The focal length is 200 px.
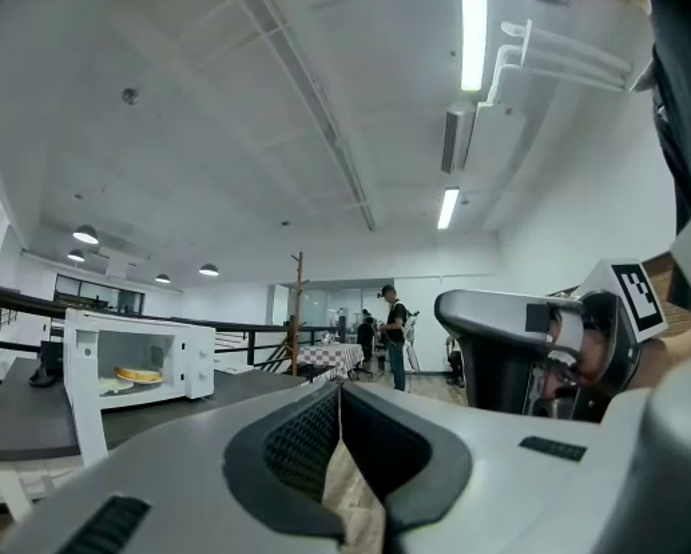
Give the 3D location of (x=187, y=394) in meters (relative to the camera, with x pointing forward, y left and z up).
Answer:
(0.502, 0.521, -0.384)

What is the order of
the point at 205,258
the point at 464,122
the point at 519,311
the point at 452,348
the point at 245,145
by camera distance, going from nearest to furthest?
1. the point at 519,311
2. the point at 464,122
3. the point at 245,145
4. the point at 452,348
5. the point at 205,258

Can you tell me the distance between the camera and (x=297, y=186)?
3.658 metres

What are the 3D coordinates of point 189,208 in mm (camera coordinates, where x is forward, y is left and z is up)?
(3871, 3603, 1644)

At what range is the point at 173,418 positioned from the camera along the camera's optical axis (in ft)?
1.234

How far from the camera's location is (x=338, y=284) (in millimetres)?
5385

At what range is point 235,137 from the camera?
2440mm

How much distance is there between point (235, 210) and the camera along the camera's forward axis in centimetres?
422.8

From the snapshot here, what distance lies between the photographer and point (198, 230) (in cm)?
473.0

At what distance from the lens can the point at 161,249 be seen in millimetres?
4948

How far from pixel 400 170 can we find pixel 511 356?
358.0 centimetres

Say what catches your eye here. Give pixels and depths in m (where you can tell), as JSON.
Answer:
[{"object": "food", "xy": [141, 372]}, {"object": "microwave", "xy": [185, 359], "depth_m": 0.525}, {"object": "flat dark grey table", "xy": [24, 418]}, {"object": "pale plate", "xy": [118, 384]}]

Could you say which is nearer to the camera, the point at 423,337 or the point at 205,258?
the point at 423,337

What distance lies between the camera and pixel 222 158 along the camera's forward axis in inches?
109.90

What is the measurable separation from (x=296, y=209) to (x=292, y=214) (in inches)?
10.37

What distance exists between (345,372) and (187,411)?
2.139m

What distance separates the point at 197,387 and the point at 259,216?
4753 mm

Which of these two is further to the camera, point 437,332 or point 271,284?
point 271,284
